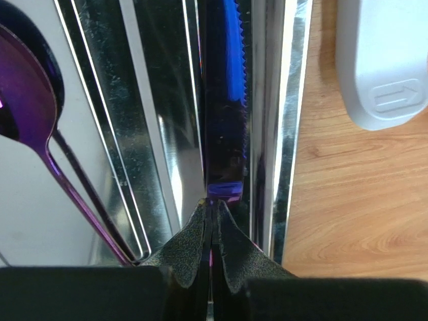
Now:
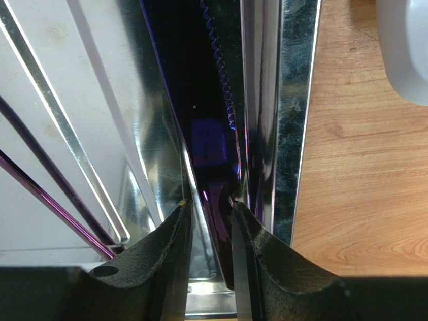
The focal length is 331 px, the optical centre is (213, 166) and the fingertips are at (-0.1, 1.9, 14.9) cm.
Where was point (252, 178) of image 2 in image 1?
[255, 190]
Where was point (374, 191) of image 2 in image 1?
[343, 197]
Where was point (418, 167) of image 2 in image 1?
[372, 176]
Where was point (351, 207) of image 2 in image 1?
[327, 211]
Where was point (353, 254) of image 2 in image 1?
[331, 253]
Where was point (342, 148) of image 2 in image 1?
[319, 165]
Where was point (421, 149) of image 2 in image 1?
[373, 162]
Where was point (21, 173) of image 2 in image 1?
[75, 195]
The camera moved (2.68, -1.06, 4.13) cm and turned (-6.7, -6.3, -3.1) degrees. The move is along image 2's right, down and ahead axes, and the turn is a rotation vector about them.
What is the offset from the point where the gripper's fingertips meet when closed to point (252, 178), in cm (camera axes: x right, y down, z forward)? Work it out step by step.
Same point in image 1: (255, 190)
Lens distortion: small
Corrected for the turn = (255, 190) rotated by (6.7, 6.3, 3.1) degrees = (292, 155)
Shift in x = 292 - 252 = 40 px
Pixels from centre = 292 - 213 = 79 px
Depth = (focal length * move right - pixels from centre * move ahead) / shift = (331 * 2.68 - 79 * 4.13) / 40 = (887.08 - 326.27) / 40 = 560.81 / 40 = 14.0 cm
Right of the camera = (x - centre x) * depth / focal length = (252 - 213) * 14.0 / 331 = 1.6 cm
Down from the camera = (y - centre y) * depth / focal length = (178 - 166) * 14.0 / 331 = 0.5 cm
From the fingertips = (right, down, depth) - fingertips = (1.6, 0.5, 14.0) - (-0.1, 1.9, 14.9) = (1.7, -1.4, -0.9) cm
Between the fingers? maybe
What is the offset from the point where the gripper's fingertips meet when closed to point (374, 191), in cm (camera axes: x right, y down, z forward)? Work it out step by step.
Same point in image 1: (343, 197)
Lens distortion: small
Corrected for the turn = (343, 197) rotated by (6.7, 6.3, 3.1) degrees = (385, 167)
Shift in y = 167 - 191 = -24 px
Pixels from centre = 167 - 166 = 1 px
Depth = (focal length * move down - pixels from centre * move ahead) / shift = (331 * (-1.06) - 1 * 4.13) / (-24) = (-350.86 - 4.13) / (-24) = -354.99 / (-24) = 14.8 cm
Right of the camera = (x - centre x) * depth / focal length = (374 - 213) * 14.8 / 331 = 7.2 cm
Down from the camera = (y - centre y) * depth / focal length = (191 - 166) * 14.8 / 331 = 1.1 cm
From the fingertips = (right, down, depth) - fingertips = (7.2, 1.1, 14.8) - (-0.1, 1.9, 14.9) = (7.3, -0.8, -0.1) cm
Between the fingers? no
